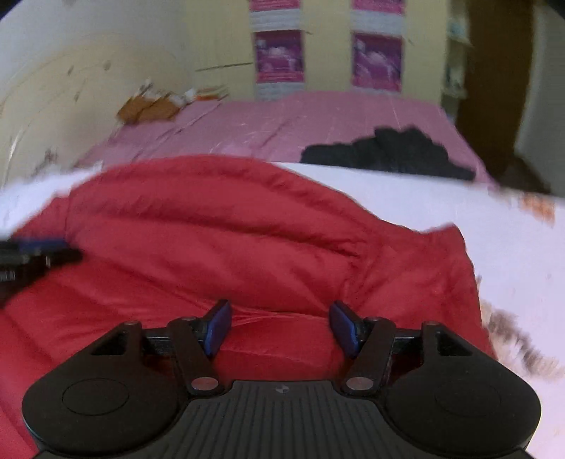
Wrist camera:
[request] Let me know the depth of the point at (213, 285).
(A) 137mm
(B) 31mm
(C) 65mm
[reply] (A)
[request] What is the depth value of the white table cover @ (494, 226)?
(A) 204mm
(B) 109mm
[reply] (A)
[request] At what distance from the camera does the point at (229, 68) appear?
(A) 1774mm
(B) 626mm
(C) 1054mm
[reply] (A)
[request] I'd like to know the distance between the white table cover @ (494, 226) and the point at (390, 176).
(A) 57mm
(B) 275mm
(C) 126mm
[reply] (C)
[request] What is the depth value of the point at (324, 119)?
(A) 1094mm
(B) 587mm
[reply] (A)
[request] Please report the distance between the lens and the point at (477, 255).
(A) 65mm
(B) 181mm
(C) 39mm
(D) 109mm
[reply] (B)
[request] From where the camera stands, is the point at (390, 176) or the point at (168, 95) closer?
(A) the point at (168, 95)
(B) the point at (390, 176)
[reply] (B)
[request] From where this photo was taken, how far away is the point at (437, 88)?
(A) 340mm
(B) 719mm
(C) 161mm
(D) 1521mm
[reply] (D)
